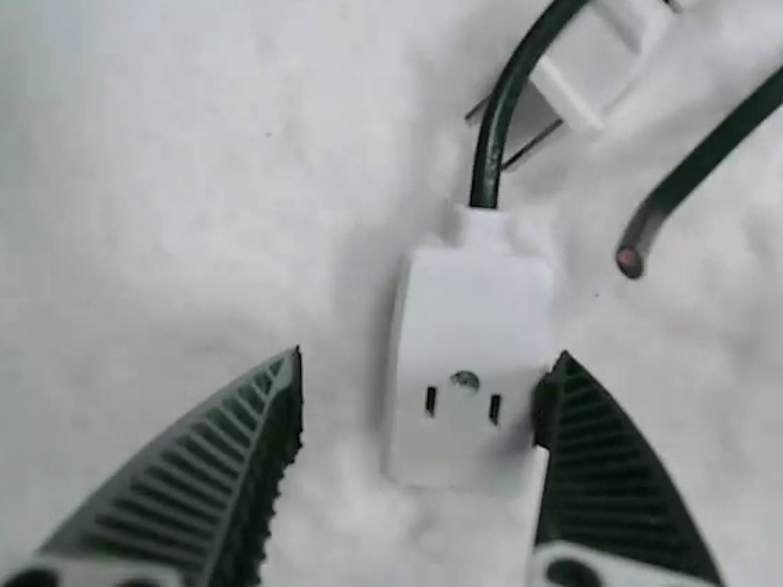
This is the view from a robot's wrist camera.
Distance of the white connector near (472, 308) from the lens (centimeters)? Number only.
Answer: 12
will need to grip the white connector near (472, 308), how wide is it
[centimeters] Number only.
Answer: 3
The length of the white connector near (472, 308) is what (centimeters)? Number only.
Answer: 6
